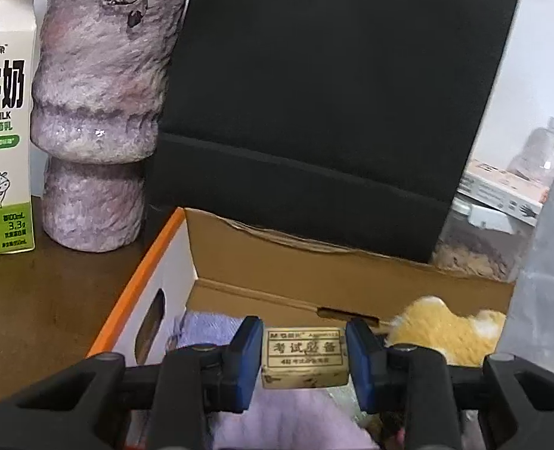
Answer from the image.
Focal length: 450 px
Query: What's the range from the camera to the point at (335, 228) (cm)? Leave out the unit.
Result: 37.4
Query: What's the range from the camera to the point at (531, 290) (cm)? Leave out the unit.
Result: 14.6
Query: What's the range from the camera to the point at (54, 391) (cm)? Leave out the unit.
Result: 8.1
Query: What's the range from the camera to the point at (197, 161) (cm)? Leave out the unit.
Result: 35.3
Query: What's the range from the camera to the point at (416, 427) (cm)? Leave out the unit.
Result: 6.8
